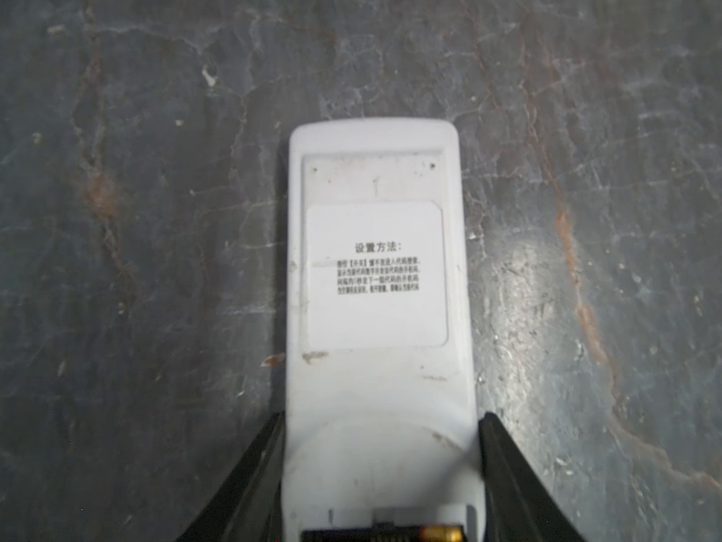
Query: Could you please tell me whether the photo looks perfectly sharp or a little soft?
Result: The photo looks a little soft and slightly blurry.
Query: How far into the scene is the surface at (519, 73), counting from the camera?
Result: 11.6 centimeters
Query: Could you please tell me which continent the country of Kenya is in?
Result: Kenya is in Africa.
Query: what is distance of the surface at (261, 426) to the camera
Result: 10.3 centimeters
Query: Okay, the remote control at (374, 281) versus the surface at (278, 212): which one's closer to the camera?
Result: the remote control at (374, 281)
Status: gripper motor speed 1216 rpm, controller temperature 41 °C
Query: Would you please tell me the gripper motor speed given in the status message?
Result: 1216 rpm
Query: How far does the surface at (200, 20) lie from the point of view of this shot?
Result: 12.1 centimeters
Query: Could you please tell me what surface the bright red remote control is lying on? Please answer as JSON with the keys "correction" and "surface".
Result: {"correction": "The remote control is white, not bright red.", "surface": "a dark grey, marbled surface with reddish-brown veins"}
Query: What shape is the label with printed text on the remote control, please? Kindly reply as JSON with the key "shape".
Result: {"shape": "rectangle with rounded corners"}
